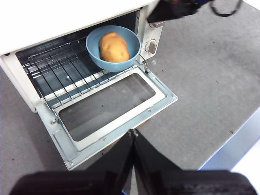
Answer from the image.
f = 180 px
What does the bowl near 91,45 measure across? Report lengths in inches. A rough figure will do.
About 5 inches, judging by the image.
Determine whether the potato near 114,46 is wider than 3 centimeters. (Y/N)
Y
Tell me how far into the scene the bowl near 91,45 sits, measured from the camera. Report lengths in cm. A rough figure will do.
The bowl near 91,45 sits about 41 centimeters away.
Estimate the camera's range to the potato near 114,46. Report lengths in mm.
Looks like 393 millimeters.
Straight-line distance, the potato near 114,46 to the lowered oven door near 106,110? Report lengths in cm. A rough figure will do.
I'd say 16 centimeters.
